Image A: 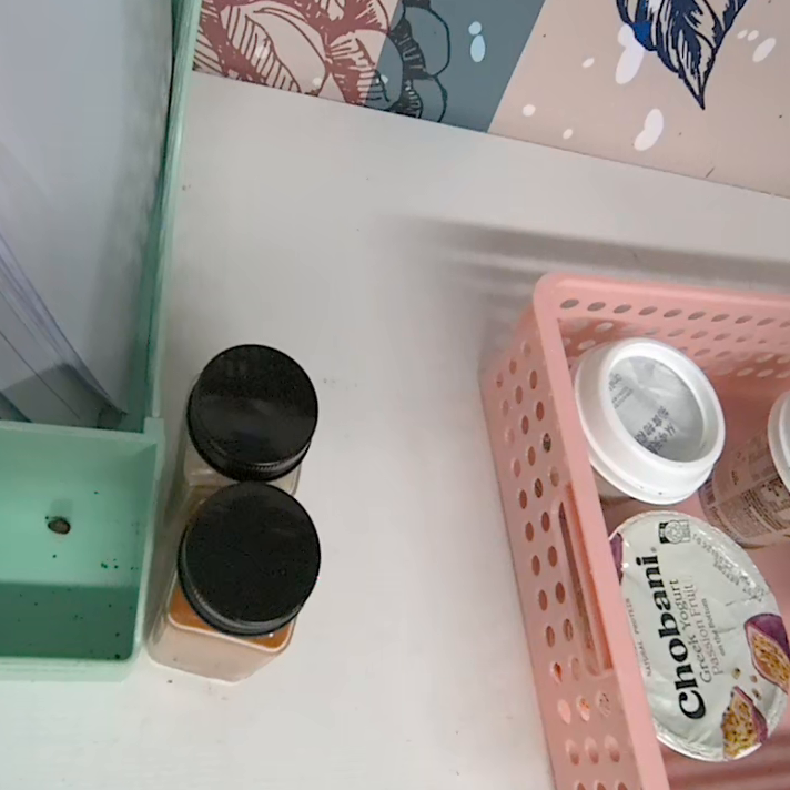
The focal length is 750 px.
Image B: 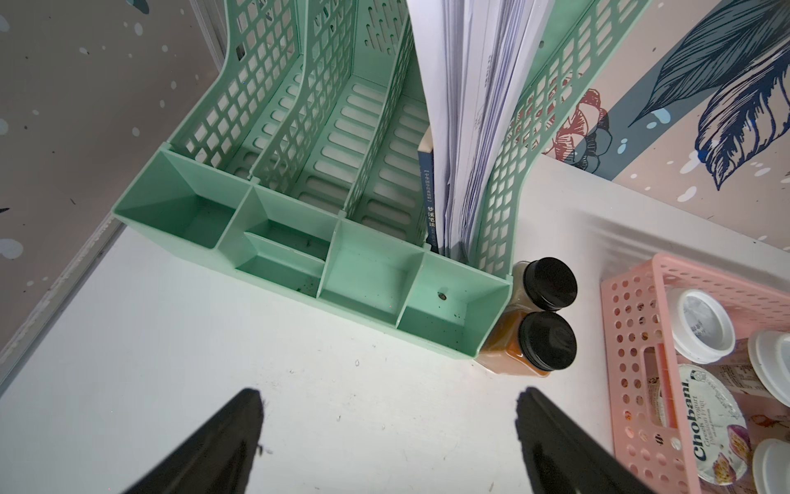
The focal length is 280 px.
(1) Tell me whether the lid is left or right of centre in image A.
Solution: Left
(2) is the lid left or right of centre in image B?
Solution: Right
